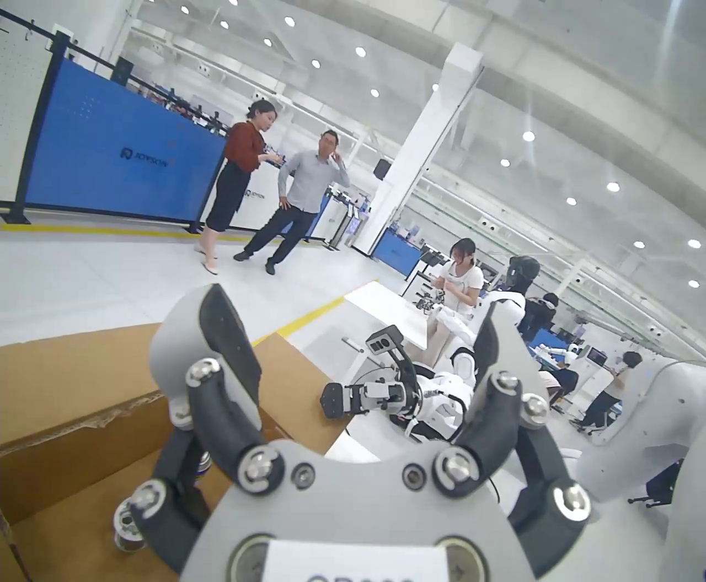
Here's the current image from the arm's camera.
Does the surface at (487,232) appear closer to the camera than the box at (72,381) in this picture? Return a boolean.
false
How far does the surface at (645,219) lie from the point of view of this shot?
3.82 metres
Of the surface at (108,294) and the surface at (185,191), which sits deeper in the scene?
the surface at (185,191)
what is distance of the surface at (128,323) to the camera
1.39 metres
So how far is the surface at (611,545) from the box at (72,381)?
3.55 metres
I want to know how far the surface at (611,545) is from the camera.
1.85 metres
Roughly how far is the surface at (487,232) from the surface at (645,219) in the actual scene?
2.46 metres
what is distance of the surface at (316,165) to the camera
2.69 metres
